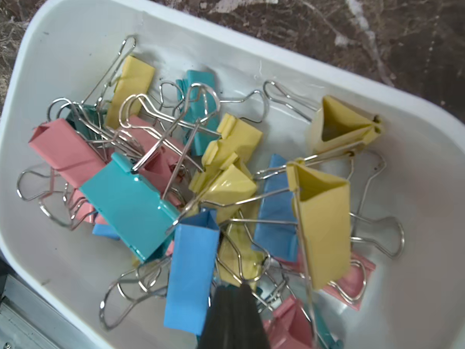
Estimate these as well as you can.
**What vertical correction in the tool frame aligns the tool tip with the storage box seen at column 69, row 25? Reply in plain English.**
The up/down move of the end effector in its own frame that lines it up with the storage box is 8.2 centimeters up.

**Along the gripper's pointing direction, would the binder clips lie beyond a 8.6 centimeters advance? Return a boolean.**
false

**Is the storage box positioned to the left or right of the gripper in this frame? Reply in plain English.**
Measured against the claw, the storage box lies left.

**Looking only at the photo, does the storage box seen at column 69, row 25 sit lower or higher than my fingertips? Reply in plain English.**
The storage box seen at column 69, row 25 is higher in the photo.

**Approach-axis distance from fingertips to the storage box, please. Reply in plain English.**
Looking down the gripper's axis, the fingertips are behind the storage box by 10.7 centimeters.

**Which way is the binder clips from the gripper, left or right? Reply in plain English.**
Relative to the end effector, the binder clips falls on the left.

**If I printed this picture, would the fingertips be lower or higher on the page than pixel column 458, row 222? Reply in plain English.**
The fingertips are lower in the picture.

